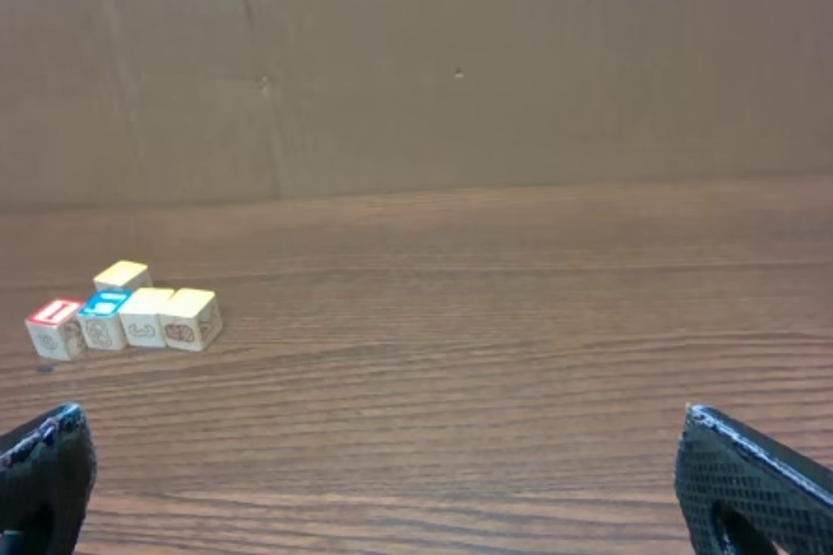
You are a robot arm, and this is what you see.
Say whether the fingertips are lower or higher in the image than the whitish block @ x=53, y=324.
In the image, the fingertips appear lower than the whitish block @ x=53, y=324.
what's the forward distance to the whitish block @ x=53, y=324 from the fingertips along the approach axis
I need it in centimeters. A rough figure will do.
Around 27 cm forward.
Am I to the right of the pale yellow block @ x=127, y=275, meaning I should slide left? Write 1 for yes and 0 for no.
1
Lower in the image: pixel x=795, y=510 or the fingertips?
Pixel x=795, y=510 is lower in the image.
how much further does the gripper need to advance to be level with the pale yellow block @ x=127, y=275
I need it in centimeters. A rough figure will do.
33 cm in the pointing direction.
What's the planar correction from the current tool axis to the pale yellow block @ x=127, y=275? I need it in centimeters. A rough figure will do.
It's 20 cm to the left and 16 cm down.
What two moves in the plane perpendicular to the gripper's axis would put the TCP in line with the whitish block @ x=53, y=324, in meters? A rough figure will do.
The sideways and vertical offset from the gripper's axis to the whitish block @ x=53, y=324 is 0.23 m to the left and 0.17 m down.
